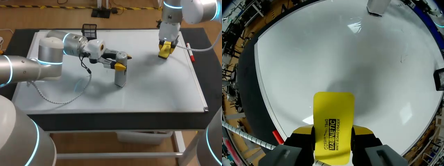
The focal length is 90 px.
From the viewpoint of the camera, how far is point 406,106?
143 millimetres

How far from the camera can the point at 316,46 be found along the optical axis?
0.554 ft

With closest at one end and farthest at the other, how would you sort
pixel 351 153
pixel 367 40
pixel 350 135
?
pixel 350 135 < pixel 351 153 < pixel 367 40

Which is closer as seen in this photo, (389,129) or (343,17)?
(389,129)

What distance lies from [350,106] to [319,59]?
0.113 metres

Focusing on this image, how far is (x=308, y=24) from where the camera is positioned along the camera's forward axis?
0.180m

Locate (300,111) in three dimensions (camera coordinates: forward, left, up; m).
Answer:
(0.153, 0.065, -0.055)

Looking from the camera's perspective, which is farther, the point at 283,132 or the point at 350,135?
the point at 283,132

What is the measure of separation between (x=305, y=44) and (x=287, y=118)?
0.543ft

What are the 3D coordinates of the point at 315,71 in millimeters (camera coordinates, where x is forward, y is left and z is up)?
(162, 35, 21)

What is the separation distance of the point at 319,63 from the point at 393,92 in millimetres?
166

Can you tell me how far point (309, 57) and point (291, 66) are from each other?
0.145 feet

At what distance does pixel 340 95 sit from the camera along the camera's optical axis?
94 millimetres

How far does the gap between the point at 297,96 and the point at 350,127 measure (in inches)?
4.60

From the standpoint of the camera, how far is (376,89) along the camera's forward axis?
15.2cm

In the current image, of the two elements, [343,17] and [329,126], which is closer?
[329,126]

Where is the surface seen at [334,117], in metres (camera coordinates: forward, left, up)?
(0.089, -0.002, -0.038)

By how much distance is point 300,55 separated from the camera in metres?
0.168

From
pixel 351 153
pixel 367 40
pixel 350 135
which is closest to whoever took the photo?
pixel 350 135

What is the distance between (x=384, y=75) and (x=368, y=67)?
0.040 meters

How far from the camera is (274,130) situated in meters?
0.148

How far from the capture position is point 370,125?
0.143m

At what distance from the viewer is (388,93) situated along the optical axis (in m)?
0.150
